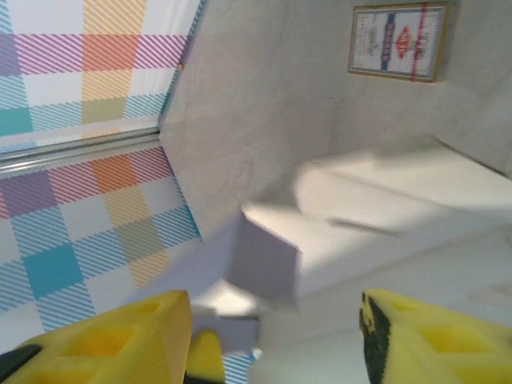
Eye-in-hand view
How much do the fingers need to go left or right to get in line with the orange-striped card pack at (398, 39)?
1. right 10.6cm
2. left 10.6cm
1
In the camera on the hand, the orange-striped card pack at (398, 39) is how much up or down from the gripper center line?
1. up 5.6cm
2. down 5.6cm
1
How far forward is the orange-striped card pack at (398, 39), measured from the fingertips along where the gripper points?
1. 48.3cm
2. 23.4cm
2
